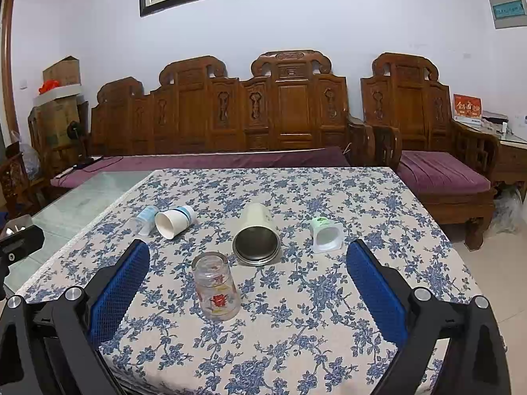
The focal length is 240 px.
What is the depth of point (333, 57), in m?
1.40
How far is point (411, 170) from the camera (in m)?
0.98
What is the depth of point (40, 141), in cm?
147.6
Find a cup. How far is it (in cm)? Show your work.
Position in the image: (171, 221)
Edge pixels: (168, 210), (183, 230)
Apparent span = √((183 − 168)² + (230 − 210)²) = 25 px
Real span ≈ 6.0 cm
Depth = focal length × real span ÷ apparent span = 240 × 6.0 ÷ 25 = 57.6 cm
